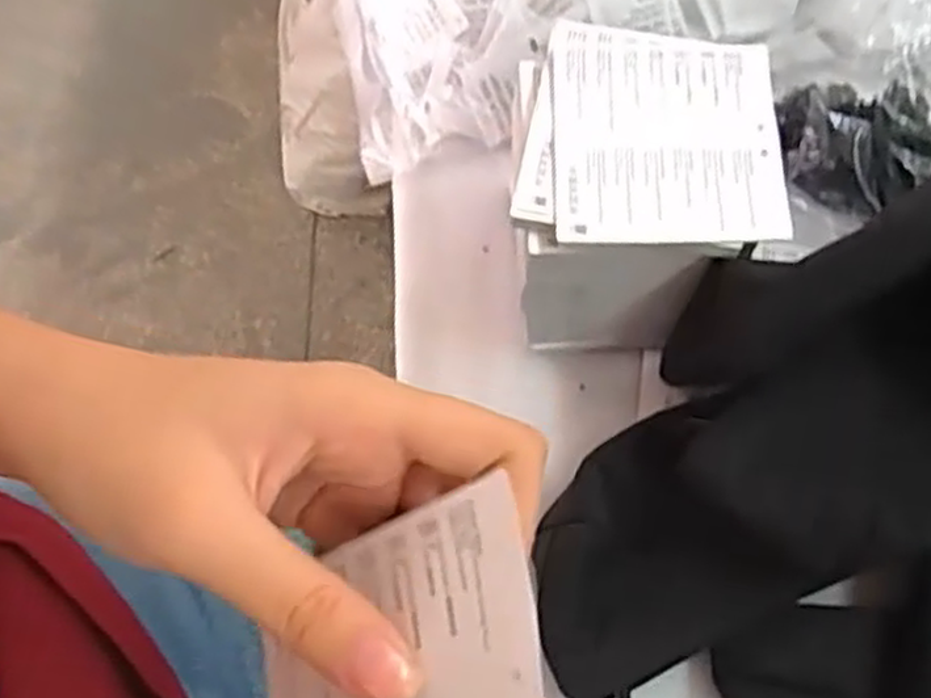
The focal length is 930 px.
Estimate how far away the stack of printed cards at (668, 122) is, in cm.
37.4
